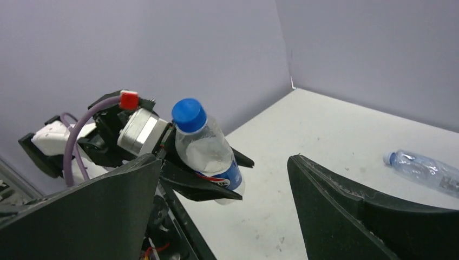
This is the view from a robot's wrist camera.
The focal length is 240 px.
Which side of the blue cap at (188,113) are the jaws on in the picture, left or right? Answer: Right.
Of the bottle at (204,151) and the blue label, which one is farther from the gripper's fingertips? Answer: The blue label.
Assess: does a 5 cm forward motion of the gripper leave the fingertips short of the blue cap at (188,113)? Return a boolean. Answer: True
